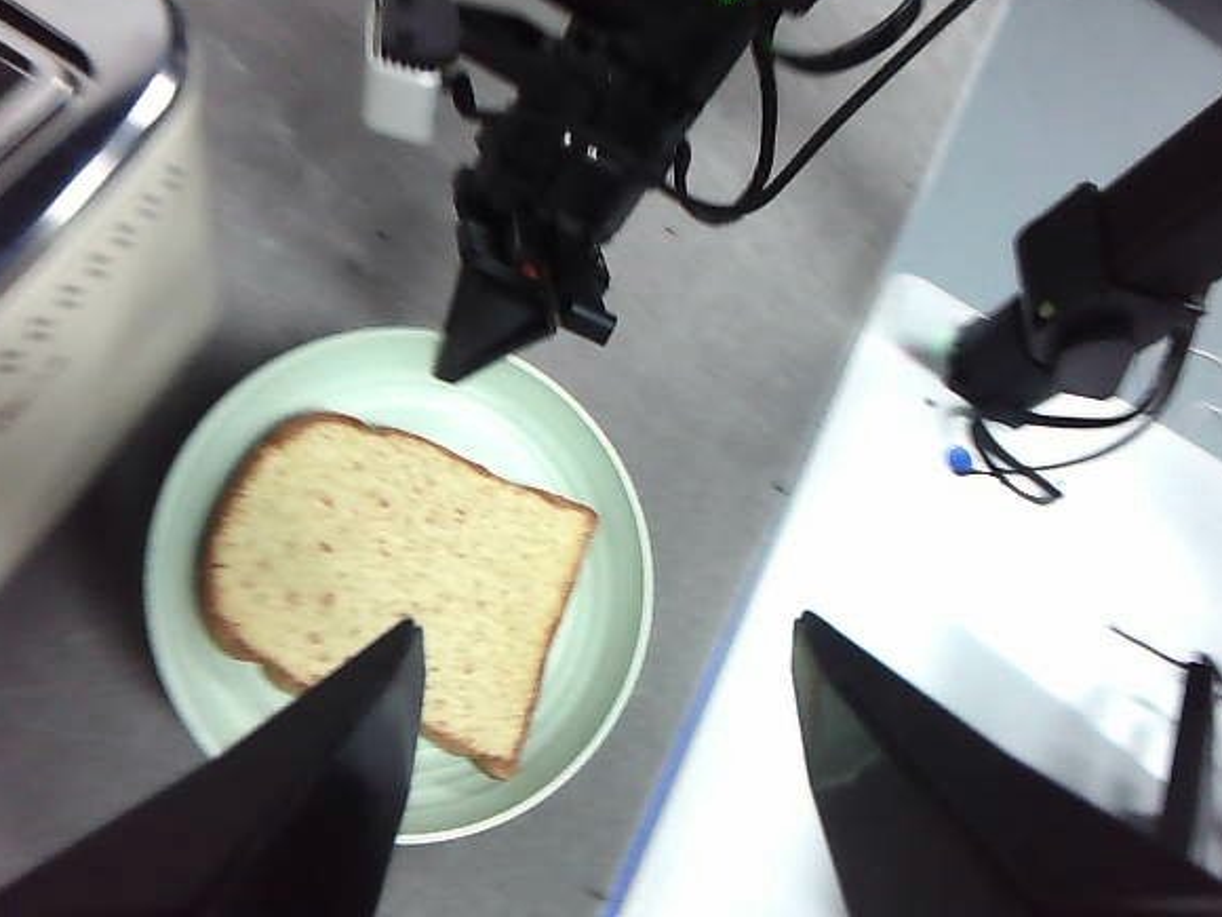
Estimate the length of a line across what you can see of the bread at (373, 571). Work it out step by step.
Physical span ≈ 15.2 cm
Edges: (217, 506), (548, 644)
Span in the image = √((548 − 217)² + (644 − 506)²) = 359 px
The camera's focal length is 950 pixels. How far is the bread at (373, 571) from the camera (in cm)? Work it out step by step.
Distance from the camera = focal length × physical span / span in the image = 950 × 15.2 / 359 = 40.2 cm
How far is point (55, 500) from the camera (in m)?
0.379
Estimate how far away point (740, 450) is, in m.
0.526
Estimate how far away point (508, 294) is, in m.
0.392
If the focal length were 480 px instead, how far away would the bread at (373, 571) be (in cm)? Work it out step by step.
Distance from the camera = focal length × physical span / span in the image = 480 × 15.2 / 359 = 20.3 cm
